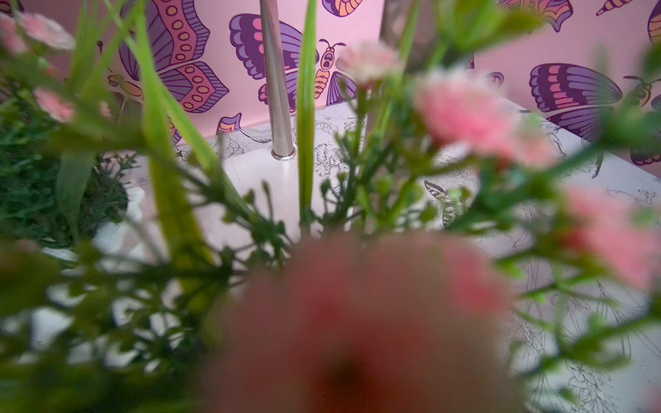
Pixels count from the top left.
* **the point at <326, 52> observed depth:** 45.0 cm.
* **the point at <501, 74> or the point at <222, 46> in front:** The point at <222, 46>.
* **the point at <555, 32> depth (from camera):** 45.2 cm.
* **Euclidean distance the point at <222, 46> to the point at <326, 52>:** 19.1 cm.
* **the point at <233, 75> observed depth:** 40.0 cm.
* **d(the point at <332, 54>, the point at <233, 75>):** 19.6 cm.
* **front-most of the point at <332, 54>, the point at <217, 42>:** The point at <217, 42>.
